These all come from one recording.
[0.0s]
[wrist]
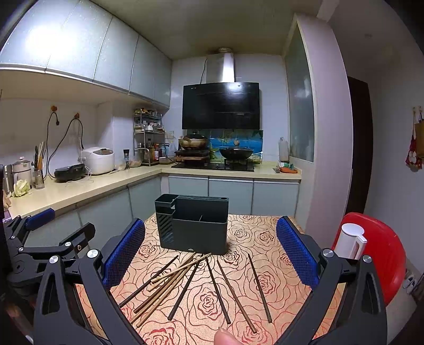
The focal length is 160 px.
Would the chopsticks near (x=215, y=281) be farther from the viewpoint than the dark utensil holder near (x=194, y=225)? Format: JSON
{"result": false}
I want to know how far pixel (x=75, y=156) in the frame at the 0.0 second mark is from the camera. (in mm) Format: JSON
{"result_mm": 1072}
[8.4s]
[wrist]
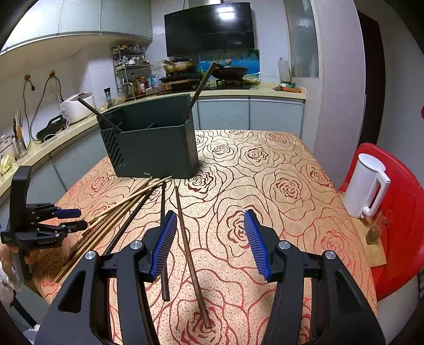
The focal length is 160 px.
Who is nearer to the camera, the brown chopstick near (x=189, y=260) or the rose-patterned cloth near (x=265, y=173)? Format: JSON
{"result": "brown chopstick"}
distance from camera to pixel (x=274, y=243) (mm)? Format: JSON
{"result_mm": 81}
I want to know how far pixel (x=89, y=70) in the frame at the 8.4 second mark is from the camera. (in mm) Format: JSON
{"result_mm": 848}
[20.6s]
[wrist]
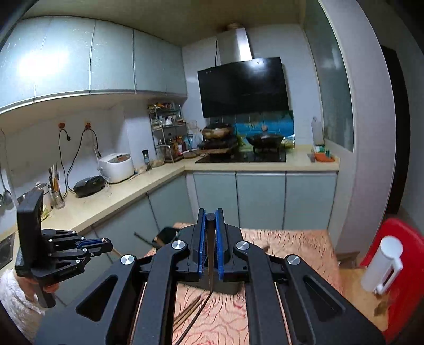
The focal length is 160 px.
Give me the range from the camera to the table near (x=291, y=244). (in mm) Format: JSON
{"result_mm": 477}
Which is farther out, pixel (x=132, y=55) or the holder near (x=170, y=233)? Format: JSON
{"result": "pixel (x=132, y=55)"}
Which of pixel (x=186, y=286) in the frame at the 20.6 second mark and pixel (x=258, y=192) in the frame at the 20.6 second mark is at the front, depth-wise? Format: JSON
{"result": "pixel (x=186, y=286) in the frame at the 20.6 second mark"}
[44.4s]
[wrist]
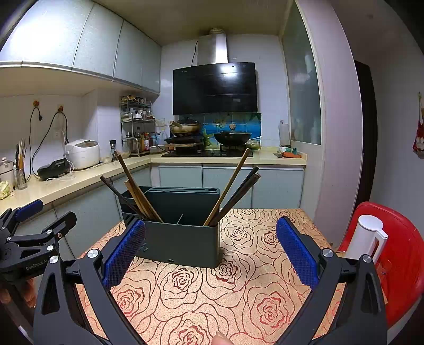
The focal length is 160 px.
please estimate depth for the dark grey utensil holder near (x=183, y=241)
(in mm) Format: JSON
{"result_mm": 303}
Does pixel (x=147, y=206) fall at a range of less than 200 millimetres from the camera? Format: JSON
{"result": false}
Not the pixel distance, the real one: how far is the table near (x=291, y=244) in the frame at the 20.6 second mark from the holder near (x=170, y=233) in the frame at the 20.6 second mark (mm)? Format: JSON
{"result_mm": 405}
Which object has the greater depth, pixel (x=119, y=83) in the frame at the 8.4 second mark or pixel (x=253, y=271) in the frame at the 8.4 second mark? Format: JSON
{"result": "pixel (x=119, y=83) in the frame at the 8.4 second mark"}
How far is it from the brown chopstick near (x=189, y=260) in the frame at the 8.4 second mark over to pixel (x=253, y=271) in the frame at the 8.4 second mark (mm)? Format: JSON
{"result_mm": 79}
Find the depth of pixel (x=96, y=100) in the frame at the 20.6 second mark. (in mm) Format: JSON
{"result_mm": 894}
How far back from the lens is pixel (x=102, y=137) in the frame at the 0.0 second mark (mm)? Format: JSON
{"result_mm": 1272}
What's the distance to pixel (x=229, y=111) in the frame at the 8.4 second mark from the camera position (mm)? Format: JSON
{"result_mm": 1065}
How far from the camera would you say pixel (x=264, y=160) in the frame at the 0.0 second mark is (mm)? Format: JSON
{"result_mm": 1736}
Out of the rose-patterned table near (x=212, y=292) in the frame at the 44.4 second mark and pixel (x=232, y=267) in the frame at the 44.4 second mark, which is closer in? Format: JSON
{"result": "rose-patterned table near (x=212, y=292) in the frame at the 44.4 second mark"}
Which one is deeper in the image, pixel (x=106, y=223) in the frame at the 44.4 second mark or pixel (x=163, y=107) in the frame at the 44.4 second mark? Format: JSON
{"result": "pixel (x=163, y=107) in the frame at the 44.4 second mark"}
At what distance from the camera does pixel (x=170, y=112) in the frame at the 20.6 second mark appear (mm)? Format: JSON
{"result_mm": 1596}
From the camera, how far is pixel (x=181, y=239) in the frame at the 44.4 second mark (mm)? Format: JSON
{"result_mm": 302}
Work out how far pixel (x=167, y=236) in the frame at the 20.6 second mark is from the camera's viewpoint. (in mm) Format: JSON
{"result_mm": 423}
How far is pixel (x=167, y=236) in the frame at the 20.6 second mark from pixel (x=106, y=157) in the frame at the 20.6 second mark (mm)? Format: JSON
{"result_mm": 1030}
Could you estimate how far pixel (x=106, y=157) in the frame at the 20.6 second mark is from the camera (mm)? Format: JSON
{"result_mm": 1107}
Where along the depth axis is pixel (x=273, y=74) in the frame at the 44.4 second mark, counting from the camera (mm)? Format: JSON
{"result_mm": 1363}
